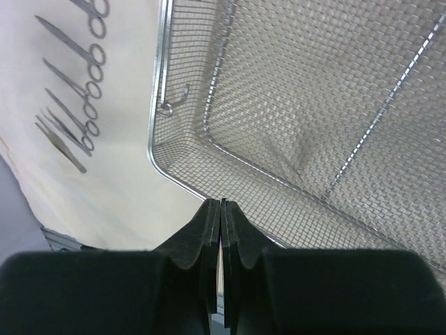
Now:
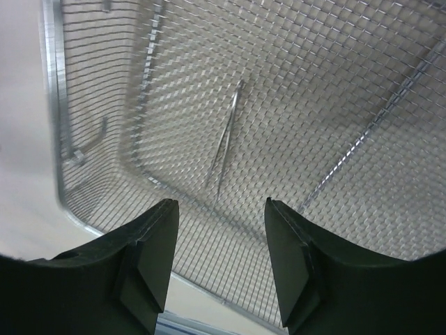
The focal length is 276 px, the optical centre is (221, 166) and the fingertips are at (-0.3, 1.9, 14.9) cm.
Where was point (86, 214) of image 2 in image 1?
[165, 167]
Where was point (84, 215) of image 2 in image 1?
[164, 167]
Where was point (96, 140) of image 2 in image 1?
[180, 102]
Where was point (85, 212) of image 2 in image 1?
[165, 165]
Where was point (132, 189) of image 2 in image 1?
[201, 155]
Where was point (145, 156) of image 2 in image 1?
[214, 125]
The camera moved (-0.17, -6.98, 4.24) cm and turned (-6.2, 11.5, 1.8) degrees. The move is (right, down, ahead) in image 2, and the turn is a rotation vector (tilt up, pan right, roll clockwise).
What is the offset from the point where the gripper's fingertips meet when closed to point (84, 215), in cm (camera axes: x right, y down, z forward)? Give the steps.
Match in image 1: (164, 167)
Lens distortion: small
Corrected for the turn = (164, 167) rotated by (6.2, -11.5, -1.8) degrees = (102, 139)
Shift in y = 139 − 215 = -76 px
Pixels from centre = 139 − 166 = -27 px
Depth = (focal length × move down − pixels from centre × move ahead) ÷ shift = (276 × (-6.98) − (-27) × 4.24) ÷ (-76) = (-1926.48 − (-114.48)) ÷ (-76) = -1812 ÷ (-76) = 23.8 cm
Right of the camera = (x − centre x) × depth ÷ focal length = (84 − 221) × 23.8 ÷ 276 = -11.8 cm
Down from the camera = (y − centre y) × depth ÷ focal length = (215 − 166) × 23.8 ÷ 276 = 4.2 cm
From the fingertips = (right, down, depth) − fingertips = (-11.8, 4.2, 23.8) − (-0.3, 1.9, 14.9) = (-11.5, 2.3, 8.9) cm
Between the fingers? no
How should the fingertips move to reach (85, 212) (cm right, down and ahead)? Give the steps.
Match in image 1: (165, 165)
Lens distortion: small
Corrected for the turn = (165, 165) rotated by (6.2, -11.5, -1.8) degrees = (103, 137)
Shift in y = 137 − 212 = -75 px
Pixels from centre = 137 − 166 = -29 px
Depth = (focal length × move down − pixels from centre × move ahead) ÷ shift = (276 × (-6.98) − (-29) × 4.24) ÷ (-75) = (-1926.48 − (-122.96)) ÷ (-75) = -1803.52 ÷ (-75) = 24.0 cm
Right of the camera = (x − centre x) × depth ÷ focal length = (85 − 221) × 24.0 ÷ 276 = -11.8 cm
Down from the camera = (y − centre y) × depth ÷ focal length = (212 − 166) × 24.0 ÷ 276 = 4.0 cm
From the fingertips = (right, down, depth) − fingertips = (-11.8, 4.0, 24.0) − (-0.3, 1.9, 14.9) = (-11.5, 2.1, 9.1) cm
Between the fingers? no
